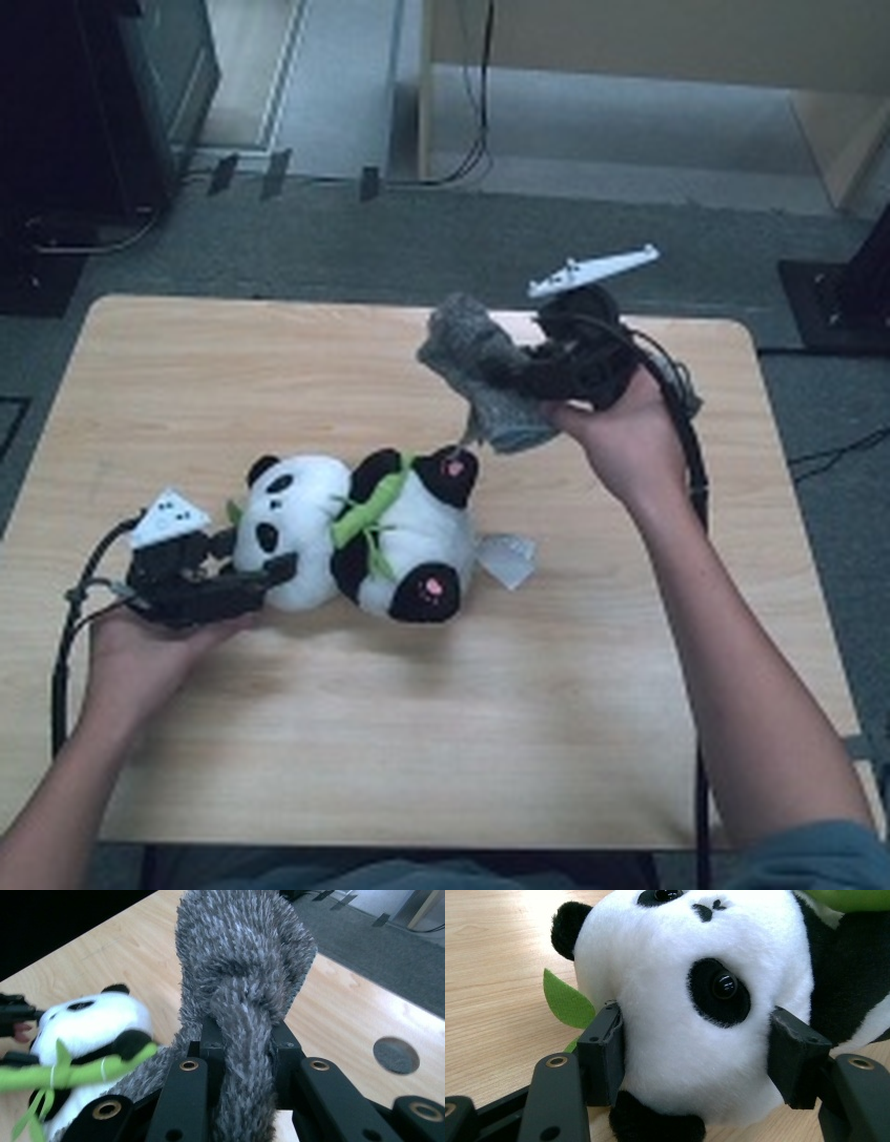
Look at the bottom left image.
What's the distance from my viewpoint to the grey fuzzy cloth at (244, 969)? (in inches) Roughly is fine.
3 inches from the camera.
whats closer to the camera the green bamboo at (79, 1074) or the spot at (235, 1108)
That's the spot at (235, 1108).
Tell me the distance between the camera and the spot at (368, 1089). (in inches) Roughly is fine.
I'd estimate 10 inches.
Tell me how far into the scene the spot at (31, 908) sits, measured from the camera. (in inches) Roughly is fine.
Its depth is about 19 inches.
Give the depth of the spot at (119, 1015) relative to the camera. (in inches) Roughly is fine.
About 9 inches from the camera.
